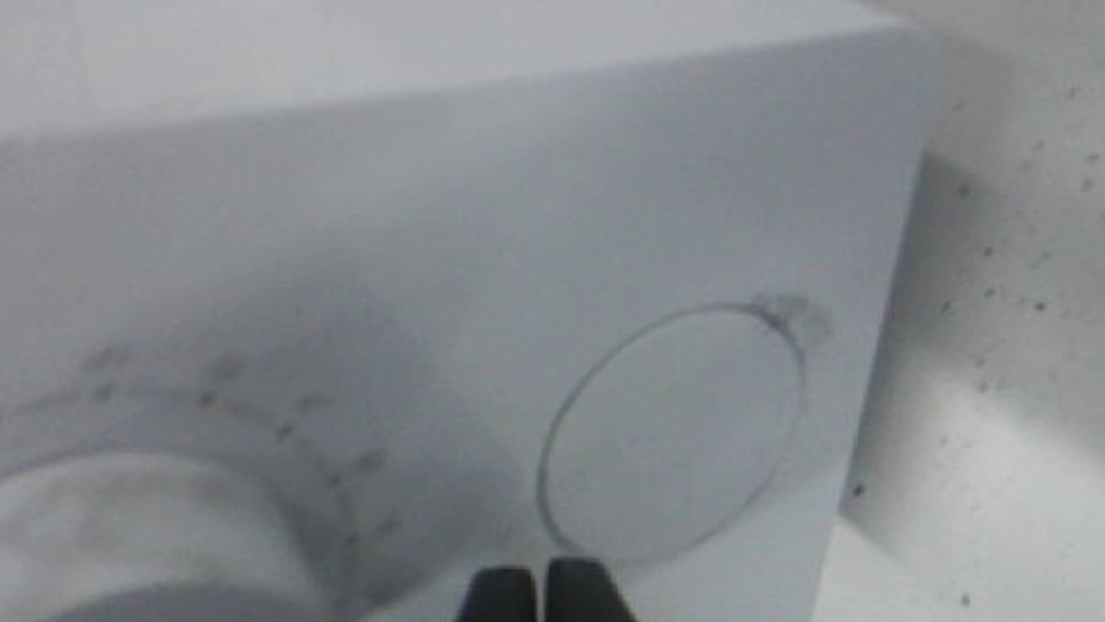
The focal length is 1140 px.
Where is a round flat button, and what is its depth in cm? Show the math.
Pixel: (673, 435)
Endpoints: (573, 548), (772, 321)
Apparent span = √((772 - 573)² + (548 - 321)²) = 302 px
Physical span ≈ 3.2 cm
Distance from the camera = focal length · physical span / apparent span = 1140 · 3.2 / 302 = 12.1 cm
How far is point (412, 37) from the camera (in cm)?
10.5
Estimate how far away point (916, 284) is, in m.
0.15
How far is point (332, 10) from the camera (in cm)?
10.9
